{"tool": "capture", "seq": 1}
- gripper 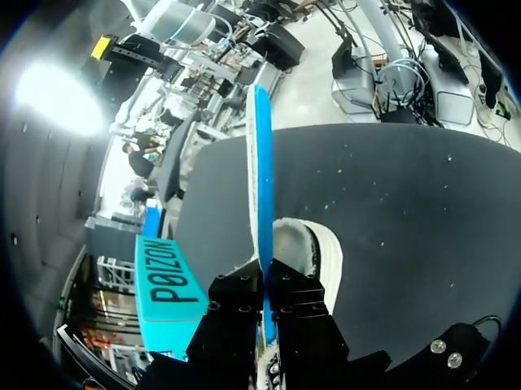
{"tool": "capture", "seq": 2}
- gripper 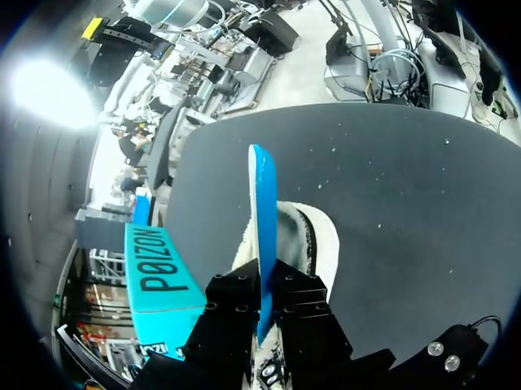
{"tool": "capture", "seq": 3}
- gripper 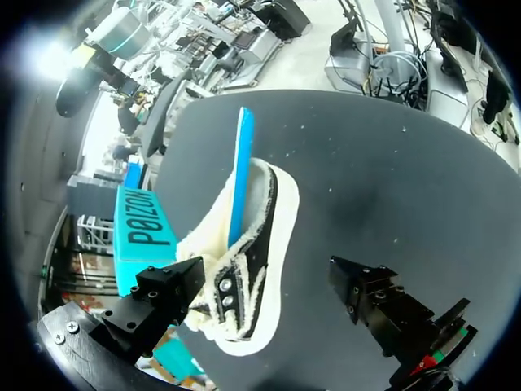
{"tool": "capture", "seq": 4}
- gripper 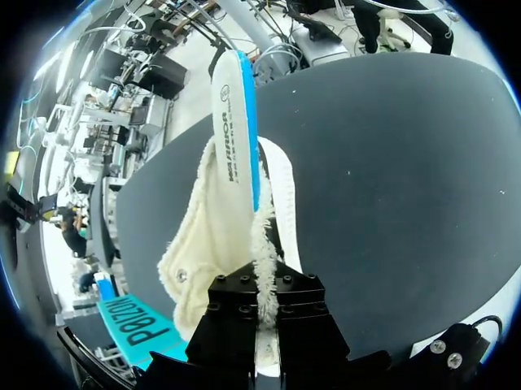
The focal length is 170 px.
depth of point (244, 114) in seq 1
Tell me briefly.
Approximately 187.7 centimetres.
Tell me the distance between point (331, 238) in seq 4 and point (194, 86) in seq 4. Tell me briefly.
They're about 200.6 centimetres apart.
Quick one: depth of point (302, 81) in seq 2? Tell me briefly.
118.9 centimetres from the camera.
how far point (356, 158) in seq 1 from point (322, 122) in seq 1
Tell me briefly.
Close to 112.2 centimetres.
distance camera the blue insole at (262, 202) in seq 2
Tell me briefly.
Its depth is about 9.4 centimetres.
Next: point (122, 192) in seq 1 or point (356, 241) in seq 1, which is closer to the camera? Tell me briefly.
It's point (356, 241) in seq 1.
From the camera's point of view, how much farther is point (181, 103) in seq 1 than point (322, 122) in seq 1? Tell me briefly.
Depth difference is 190.3 centimetres.
